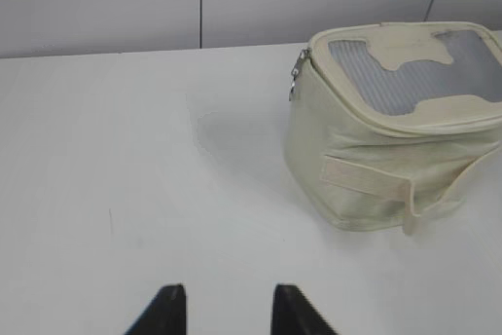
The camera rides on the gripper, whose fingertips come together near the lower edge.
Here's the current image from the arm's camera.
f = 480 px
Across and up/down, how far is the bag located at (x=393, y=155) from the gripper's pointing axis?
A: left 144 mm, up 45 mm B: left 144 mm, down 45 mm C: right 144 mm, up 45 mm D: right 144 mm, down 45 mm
D
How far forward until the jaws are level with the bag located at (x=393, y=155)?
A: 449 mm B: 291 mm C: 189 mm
B
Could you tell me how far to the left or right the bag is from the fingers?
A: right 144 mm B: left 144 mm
A
